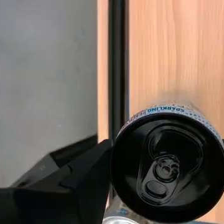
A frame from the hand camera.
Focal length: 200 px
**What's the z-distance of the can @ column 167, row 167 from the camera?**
around 0.085 metres

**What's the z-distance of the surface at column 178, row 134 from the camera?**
around 0.083 metres

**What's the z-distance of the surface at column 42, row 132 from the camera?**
around 1.367 metres

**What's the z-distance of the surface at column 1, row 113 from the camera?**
around 1.517 metres

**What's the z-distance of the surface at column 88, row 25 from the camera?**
around 1.199 metres

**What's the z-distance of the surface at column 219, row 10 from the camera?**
around 0.226 metres

